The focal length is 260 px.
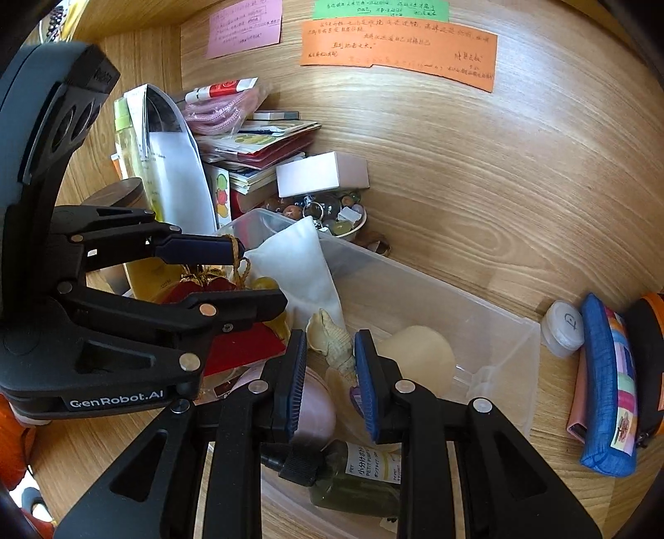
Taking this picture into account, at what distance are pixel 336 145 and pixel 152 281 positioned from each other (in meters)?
0.24

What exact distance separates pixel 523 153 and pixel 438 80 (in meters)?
0.10

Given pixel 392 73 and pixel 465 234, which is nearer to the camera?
pixel 392 73

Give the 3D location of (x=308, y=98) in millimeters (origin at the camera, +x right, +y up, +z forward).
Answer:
(-23, 208, 247)

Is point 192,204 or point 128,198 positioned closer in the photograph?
point 128,198

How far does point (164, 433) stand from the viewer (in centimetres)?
5.1

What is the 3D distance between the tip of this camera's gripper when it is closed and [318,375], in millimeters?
21

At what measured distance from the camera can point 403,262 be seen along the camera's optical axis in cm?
30.2

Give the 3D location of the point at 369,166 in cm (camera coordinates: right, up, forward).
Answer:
(4.6, 12.2, 26.5)

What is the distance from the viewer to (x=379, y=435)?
0.06 meters

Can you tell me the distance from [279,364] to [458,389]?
16.1 centimetres

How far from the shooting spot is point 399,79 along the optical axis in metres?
0.19

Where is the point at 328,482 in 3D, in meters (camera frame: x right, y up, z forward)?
(0.000, -0.097, 0.091)

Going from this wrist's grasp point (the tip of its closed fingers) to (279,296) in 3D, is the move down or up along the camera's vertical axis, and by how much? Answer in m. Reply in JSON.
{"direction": "up", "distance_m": 0.026}

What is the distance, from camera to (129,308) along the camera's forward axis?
0.07 meters

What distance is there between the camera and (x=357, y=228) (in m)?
0.25

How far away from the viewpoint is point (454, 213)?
0.798 feet

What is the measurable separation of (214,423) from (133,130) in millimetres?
351

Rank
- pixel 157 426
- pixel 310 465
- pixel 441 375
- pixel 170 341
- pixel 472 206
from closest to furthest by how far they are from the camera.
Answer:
pixel 157 426
pixel 170 341
pixel 310 465
pixel 441 375
pixel 472 206

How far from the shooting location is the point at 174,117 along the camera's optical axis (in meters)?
0.18

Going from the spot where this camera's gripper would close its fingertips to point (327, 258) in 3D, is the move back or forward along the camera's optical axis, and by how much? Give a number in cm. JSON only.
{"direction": "forward", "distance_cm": 7.5}

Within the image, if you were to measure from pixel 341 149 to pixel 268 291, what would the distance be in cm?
21.7

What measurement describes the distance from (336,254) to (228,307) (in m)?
0.11

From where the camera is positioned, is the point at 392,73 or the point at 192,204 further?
the point at 192,204

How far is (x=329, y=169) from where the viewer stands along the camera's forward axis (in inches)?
8.43

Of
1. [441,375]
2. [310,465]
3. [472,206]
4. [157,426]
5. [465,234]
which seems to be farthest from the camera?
[465,234]

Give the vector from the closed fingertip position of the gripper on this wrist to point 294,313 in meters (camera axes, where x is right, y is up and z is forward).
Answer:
(-0.024, 0.011, 0.039)
